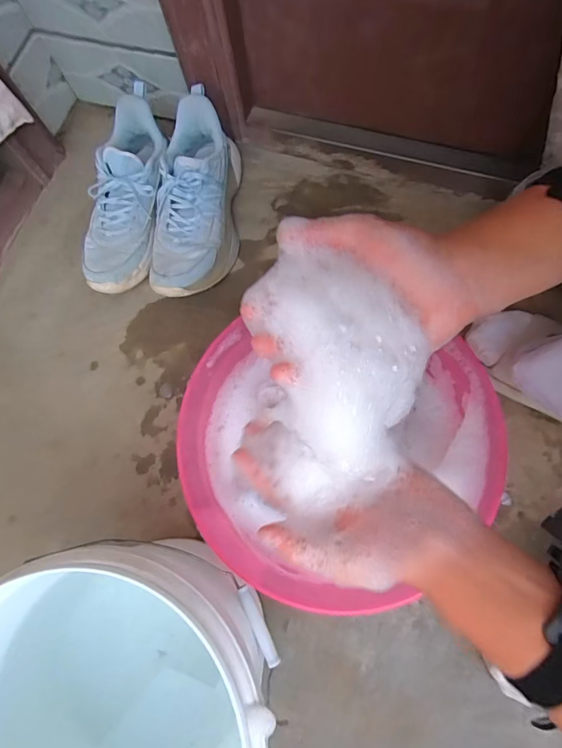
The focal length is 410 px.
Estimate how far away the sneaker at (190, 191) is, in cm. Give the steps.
Edge pixels: (200, 84), (181, 297)
Actual size across the line of sight ≈ 31.5 cm
Apparent size = √((200 − 181)² + (297 − 84)²) = 214 px
Distance from the camera = focal length × actual size / apparent size = 410 × 31.5 / 214 = 60.4 cm
